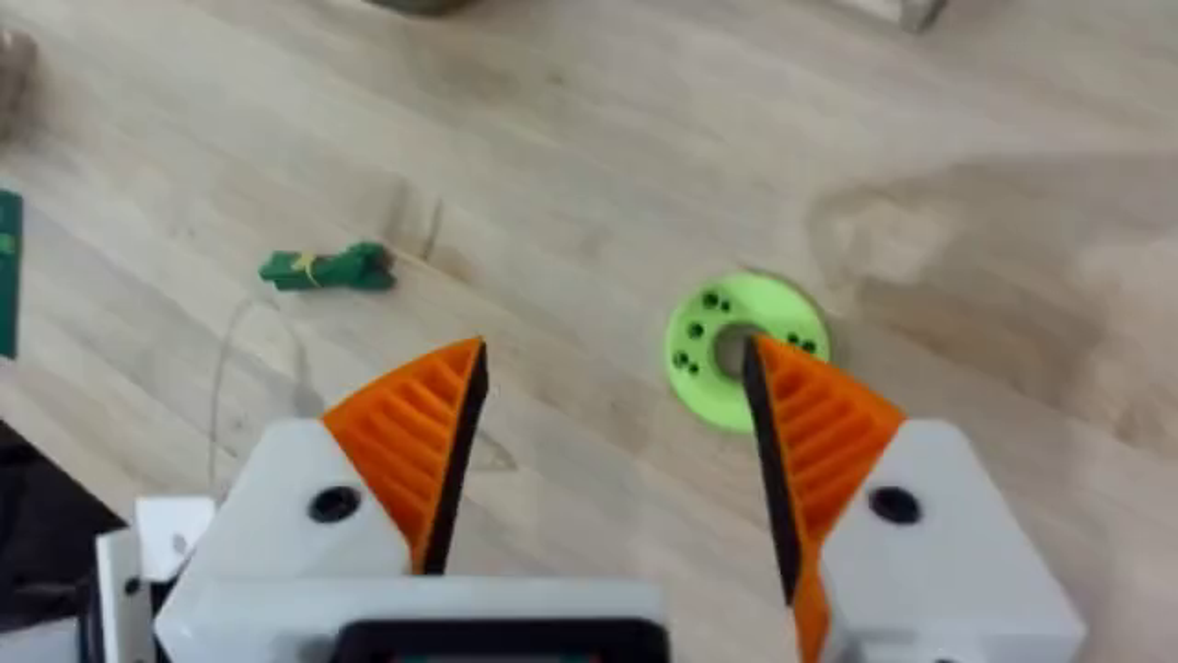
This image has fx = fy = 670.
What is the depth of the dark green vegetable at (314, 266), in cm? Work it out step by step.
True size ≈ 9.8 cm
Opposite edges: (260, 266), (391, 266)
Size in pixels = 391 − 260 = 131 px
Distance = focal length × true size ÷ size in pixels = 670 × 9.8 ÷ 131 = 50.1 cm
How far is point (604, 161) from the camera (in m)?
0.41
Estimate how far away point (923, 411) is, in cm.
35.5
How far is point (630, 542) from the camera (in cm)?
42.4
